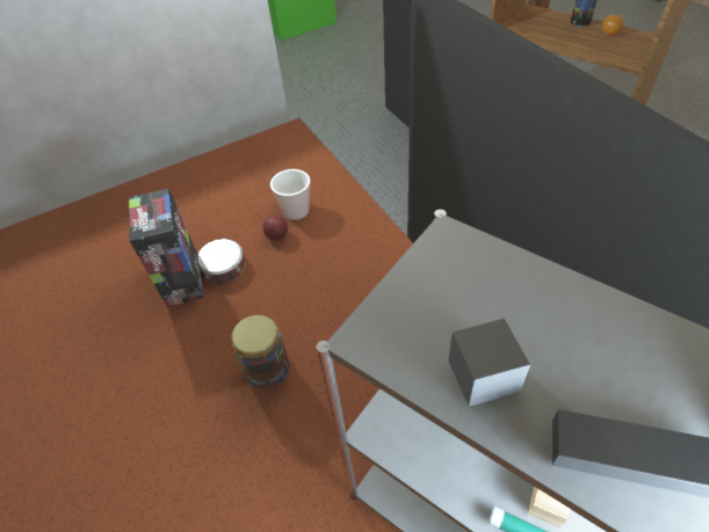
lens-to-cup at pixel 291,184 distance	105.5 cm
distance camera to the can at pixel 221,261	94.3 cm
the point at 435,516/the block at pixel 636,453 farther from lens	the point at 435,516
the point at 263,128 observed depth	138.4 cm
